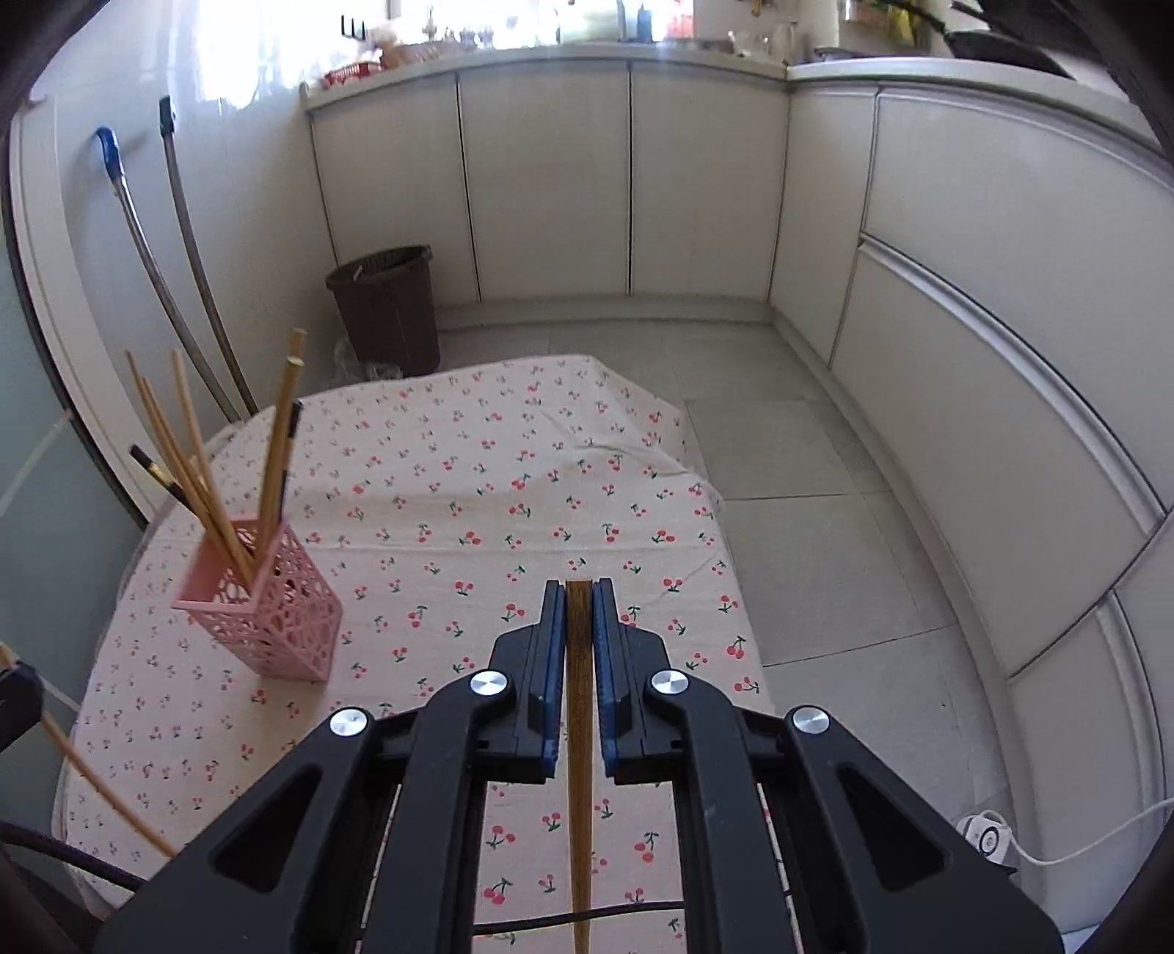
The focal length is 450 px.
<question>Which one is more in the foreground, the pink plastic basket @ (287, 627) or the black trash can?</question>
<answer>The pink plastic basket.</answer>
